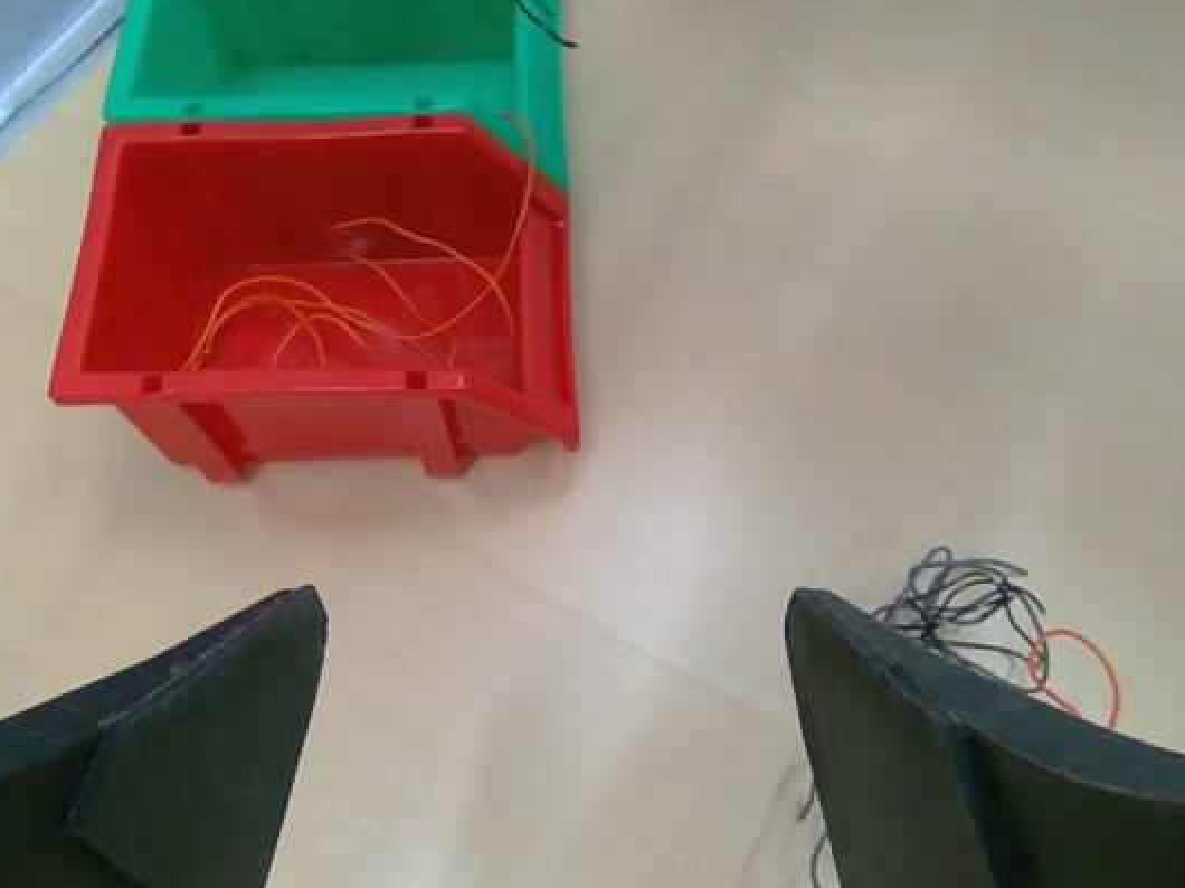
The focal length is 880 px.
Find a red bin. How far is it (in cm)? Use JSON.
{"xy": [300, 289], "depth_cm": 39.0}
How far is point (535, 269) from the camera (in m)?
0.354
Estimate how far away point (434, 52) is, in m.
0.436
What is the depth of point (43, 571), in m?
0.347
